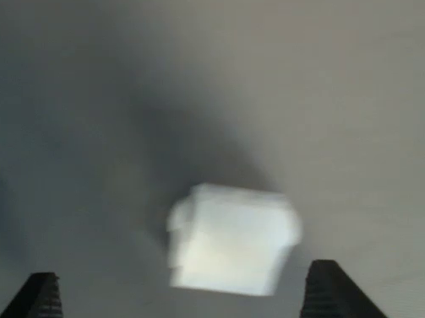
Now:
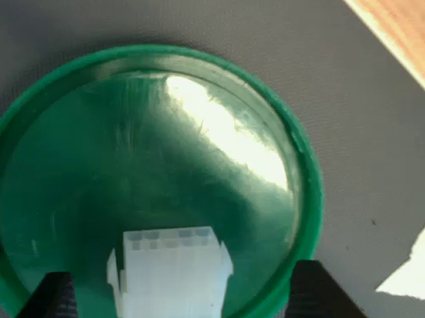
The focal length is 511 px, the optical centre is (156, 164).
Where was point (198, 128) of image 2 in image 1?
out of view
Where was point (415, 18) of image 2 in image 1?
out of view
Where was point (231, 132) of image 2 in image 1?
out of view
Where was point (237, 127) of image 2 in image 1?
out of view
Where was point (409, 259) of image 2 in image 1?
out of view
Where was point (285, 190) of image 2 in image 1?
out of view
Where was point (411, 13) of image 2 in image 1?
out of view
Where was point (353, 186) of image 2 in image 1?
out of view
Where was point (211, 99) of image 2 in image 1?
out of view
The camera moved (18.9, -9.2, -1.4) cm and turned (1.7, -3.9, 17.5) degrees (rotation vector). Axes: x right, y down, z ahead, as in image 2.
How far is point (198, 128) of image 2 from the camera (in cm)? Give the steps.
In image 1: out of view, so can't triangulate
Estimated depth ~ 12.5 cm
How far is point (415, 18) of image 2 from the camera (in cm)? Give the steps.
In image 1: out of view, so can't triangulate
Estimated depth ~ 12.3 cm
